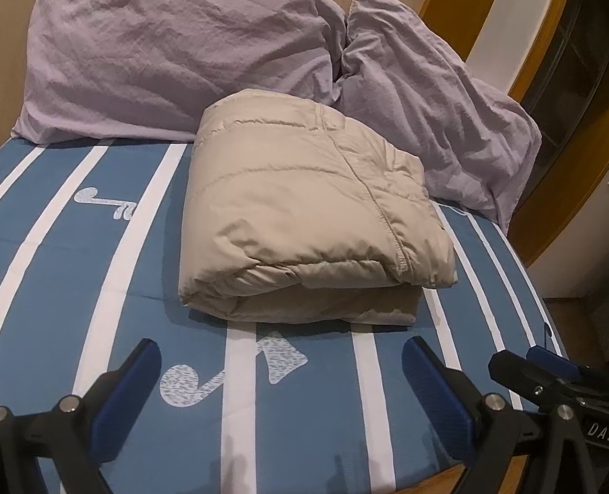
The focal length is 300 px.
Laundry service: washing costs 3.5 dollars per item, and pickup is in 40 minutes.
Quick one: depth of the point at <260, 192>, in inches? -> 9.4 inches.
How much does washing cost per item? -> Washing costs 3.5 dollars per item.
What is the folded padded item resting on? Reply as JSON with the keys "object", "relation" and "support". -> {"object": "folded padded item", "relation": "on", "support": "striped bed cover"}
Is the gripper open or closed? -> The gripper is open.
Give the 3D distance separating the beige padded jacket at <313, 216> and the point at <260, 192>. Answer in inches. -> 1.9 inches.
The point at <164, 204> farther than the beige padded jacket at <313, 216> by, in inches? -> 4.5 inches.
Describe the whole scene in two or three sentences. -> A beige quilted item is folded into a bundle on a bed with a blue and white striped cover that has pale musical-note-like shapes on it. Two mauve pillows lie behind it, and wooden trim is visible at the upper right. Dark gripper fingers with blue inner pads reach in from the bottom of the view.
